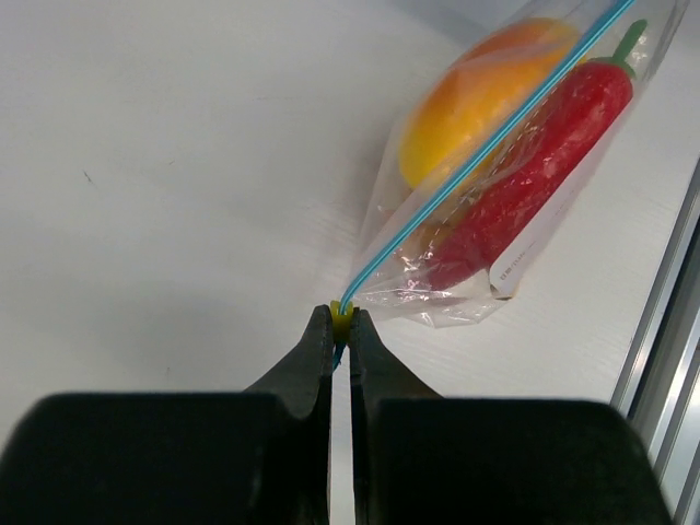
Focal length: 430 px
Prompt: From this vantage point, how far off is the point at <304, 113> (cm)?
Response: 28.5 centimeters

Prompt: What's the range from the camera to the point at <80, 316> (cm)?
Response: 25.9 centimeters

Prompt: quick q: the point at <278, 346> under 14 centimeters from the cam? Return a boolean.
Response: False

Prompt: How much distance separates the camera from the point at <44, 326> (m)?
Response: 0.256 meters

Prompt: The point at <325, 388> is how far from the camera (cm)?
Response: 8.1 centimeters

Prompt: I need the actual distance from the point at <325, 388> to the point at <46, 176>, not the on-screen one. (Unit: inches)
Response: 10.5 inches

